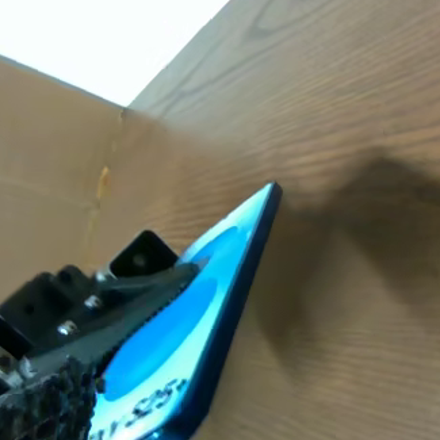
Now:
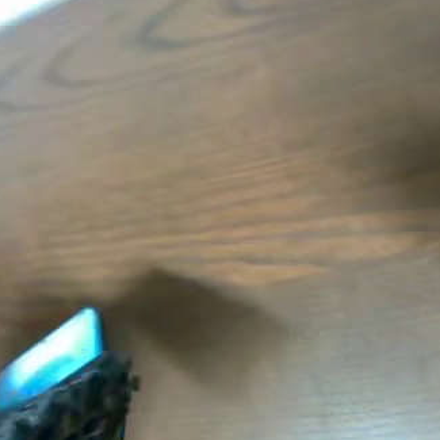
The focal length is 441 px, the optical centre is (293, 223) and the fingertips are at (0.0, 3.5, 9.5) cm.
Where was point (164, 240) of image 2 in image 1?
[389, 138]
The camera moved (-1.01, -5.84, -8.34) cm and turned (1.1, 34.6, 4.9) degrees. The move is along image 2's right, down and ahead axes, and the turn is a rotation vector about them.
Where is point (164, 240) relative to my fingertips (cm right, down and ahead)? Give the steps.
Same point in image 1: (389, 138)
Lens distortion: small
Without the rotation = (389, 138) rotated by (-1.1, -34.6, -4.9) degrees = (104, 146)
Shift in y = 146 - 240 = -94 px
Pixels from centre = 146 - 223 = -77 px
Depth = (focal length * move down - pixels from centre * move ahead) / shift = (441 * (-5.84) - (-77) * (-8.34)) / (-94) = (-2575.44 - 642.18) / (-94) = -3217.62 / (-94) = 34.2 cm
Right of the camera = (x - centre x) * depth / focal length = (164 - 293) * 34.2 / 441 = -10.0 cm
Down from the camera = (y - centre y) * depth / focal length = (240 - 223) * 34.2 / 441 = 1.3 cm
From the fingertips = (right, down, depth) - fingertips = (-10.0, 1.3, 34.2) - (0.0, 3.5, 9.5) = (-10.0, -2.2, 24.7) cm
Between the fingers? no
